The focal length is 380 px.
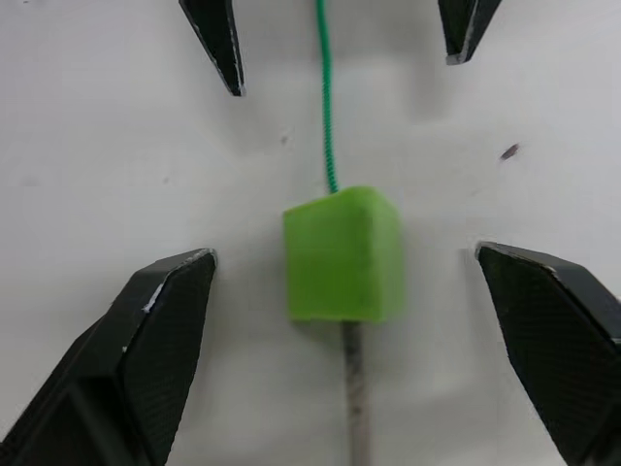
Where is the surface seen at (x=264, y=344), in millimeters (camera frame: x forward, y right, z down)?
(99, -12, 30)

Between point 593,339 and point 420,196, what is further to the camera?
point 420,196

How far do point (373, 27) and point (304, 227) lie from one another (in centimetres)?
6.9

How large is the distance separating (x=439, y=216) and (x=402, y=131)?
0.090 feet

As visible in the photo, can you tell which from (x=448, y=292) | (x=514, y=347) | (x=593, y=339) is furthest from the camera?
(x=448, y=292)

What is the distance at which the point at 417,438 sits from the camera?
9.6cm

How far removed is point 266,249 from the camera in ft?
0.34

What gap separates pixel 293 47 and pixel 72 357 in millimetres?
99

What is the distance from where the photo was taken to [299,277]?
0.325 ft

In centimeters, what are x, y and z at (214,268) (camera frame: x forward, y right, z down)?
(10.2, -2.6, 1.0)

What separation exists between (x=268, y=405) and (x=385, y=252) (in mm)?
49

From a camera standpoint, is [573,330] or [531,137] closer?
[573,330]

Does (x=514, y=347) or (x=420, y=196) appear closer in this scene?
(x=514, y=347)

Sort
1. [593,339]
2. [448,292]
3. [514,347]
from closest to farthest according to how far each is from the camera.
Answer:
[593,339]
[514,347]
[448,292]

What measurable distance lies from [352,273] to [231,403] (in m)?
0.05

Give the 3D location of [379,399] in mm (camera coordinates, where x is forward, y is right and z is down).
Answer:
(99, 18, 44)

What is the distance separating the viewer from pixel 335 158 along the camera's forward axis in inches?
4.33

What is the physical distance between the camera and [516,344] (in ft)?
0.27

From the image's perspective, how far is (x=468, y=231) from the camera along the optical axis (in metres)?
0.11

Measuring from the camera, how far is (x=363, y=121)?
0.11 meters

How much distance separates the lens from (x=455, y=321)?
0.10 meters

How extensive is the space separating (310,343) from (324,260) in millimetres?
24

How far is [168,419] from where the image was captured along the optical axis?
7.0cm
